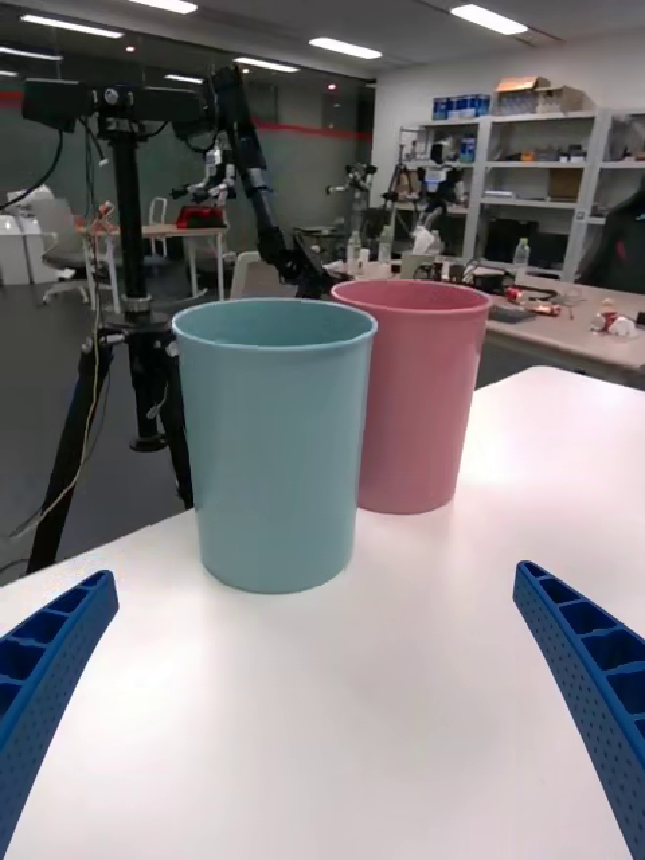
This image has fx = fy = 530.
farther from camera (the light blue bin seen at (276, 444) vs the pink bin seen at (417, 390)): the pink bin
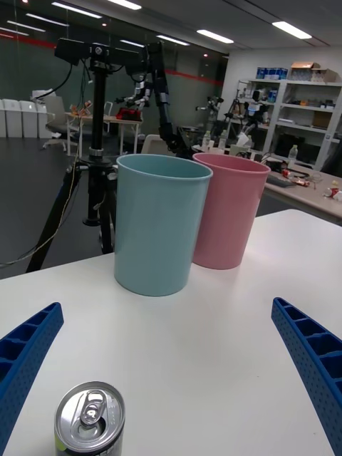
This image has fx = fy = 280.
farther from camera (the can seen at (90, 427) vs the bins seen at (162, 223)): the bins
